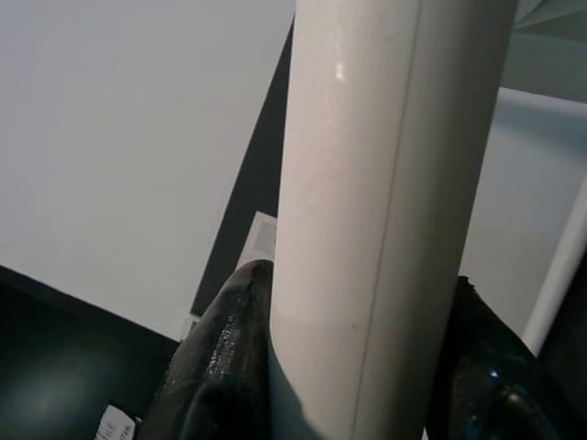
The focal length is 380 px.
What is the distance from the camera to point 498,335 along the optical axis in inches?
2.44

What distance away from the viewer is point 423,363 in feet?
0.206

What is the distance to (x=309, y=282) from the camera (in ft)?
0.197

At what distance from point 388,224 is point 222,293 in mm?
36

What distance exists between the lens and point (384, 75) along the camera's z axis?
54mm

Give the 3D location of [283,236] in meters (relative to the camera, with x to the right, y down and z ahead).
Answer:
(-0.002, 0.003, 0.065)

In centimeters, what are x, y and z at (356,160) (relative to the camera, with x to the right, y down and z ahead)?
(0.9, -0.9, 5.6)

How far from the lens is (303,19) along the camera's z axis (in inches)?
2.41

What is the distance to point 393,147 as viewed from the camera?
2.18 inches

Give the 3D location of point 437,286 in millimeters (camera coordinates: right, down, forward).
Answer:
(23, 11, 61)

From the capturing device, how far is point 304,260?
6.1 centimetres

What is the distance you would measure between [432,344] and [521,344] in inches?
0.56

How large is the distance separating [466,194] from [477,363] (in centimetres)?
2.7

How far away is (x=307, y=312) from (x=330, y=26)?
0.147 feet

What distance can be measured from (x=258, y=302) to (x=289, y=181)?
24 mm

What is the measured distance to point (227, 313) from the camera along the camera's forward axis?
6.6cm

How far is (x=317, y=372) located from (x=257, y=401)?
0.036ft

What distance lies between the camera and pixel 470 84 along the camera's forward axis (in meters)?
0.056
